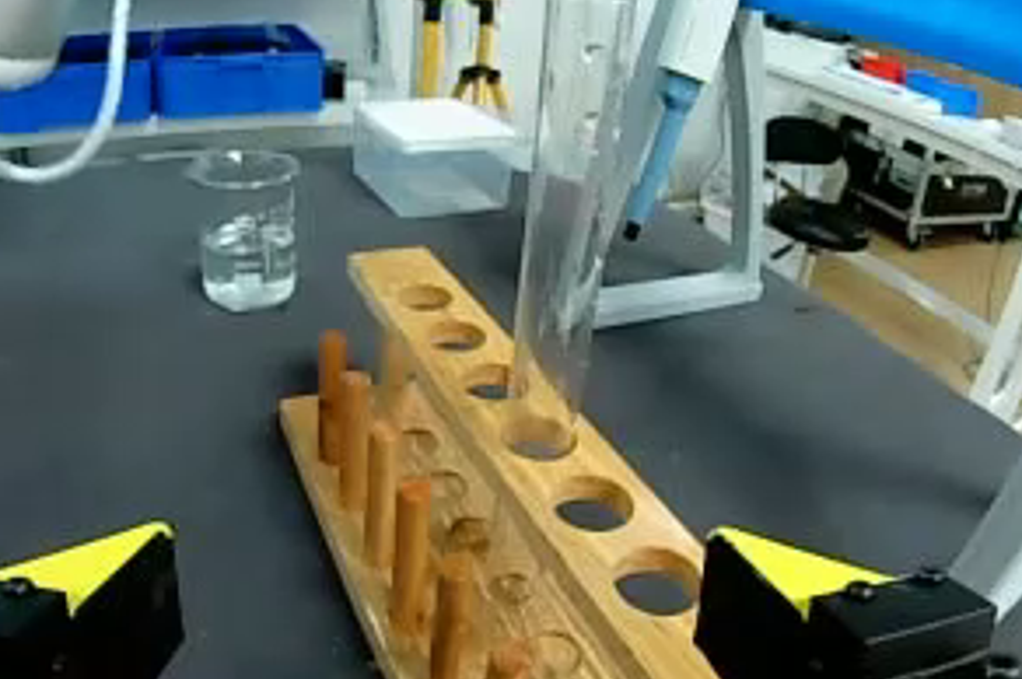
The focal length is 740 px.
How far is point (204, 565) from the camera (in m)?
0.26
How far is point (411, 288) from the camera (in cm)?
29.0
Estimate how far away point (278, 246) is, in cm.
42.6
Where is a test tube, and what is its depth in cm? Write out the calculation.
Location: (575, 204)
Opposite edges: (525, 218), (615, 227)
Size in the image = √((615 − 525)² + (227 − 218)²) = 90 px
Real size ≈ 2.3 cm
Depth = focal length × real size ÷ size in the image = 740 × 2.3 ÷ 90 = 18.9 cm
